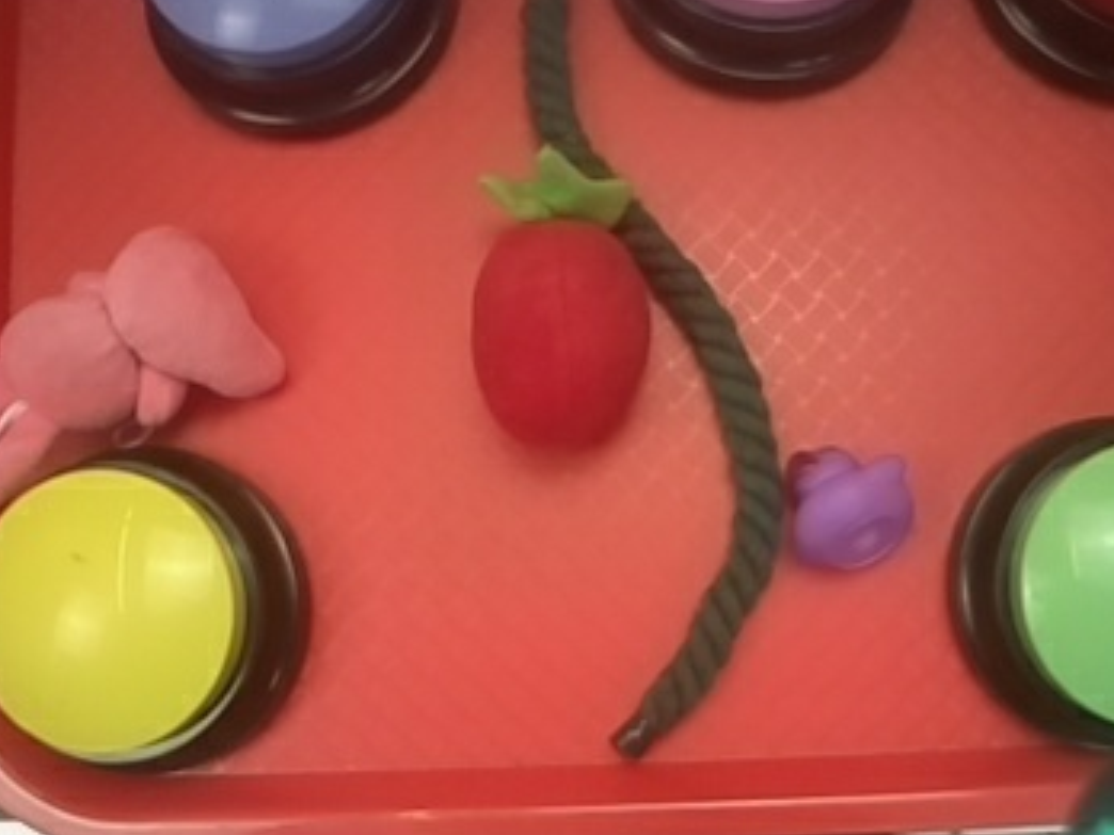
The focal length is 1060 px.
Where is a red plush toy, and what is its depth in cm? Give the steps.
Location: (561, 308)
Edges: (561, 161), (561, 446)
Size in the image = 446 - 161 = 285 px
Real size ~ 7.2 cm
Distance = focal length * real size / size in the image = 1060 * 7.2 / 285 = 26.8 cm
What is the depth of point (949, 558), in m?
0.289
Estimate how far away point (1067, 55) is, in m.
0.287
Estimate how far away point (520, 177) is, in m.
0.292
